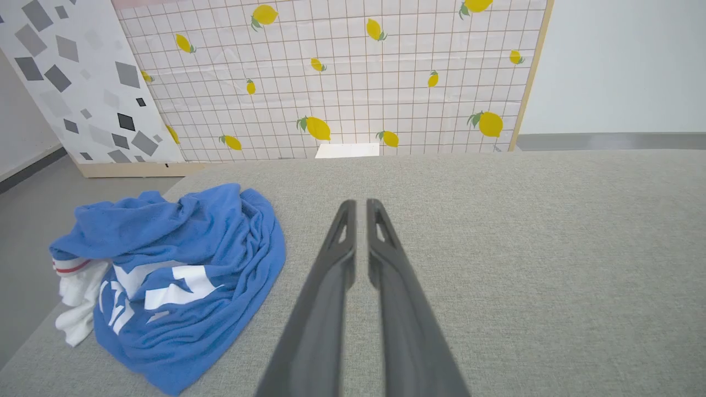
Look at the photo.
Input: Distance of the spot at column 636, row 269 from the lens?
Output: Roughly 23.2 centimeters.
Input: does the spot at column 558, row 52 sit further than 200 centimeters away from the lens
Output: Nope.
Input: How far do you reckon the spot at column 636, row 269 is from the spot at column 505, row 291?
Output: Roughly 13.0 centimeters.
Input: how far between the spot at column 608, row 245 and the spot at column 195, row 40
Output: Roughly 104.0 centimeters.
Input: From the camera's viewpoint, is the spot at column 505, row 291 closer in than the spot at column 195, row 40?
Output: Yep.
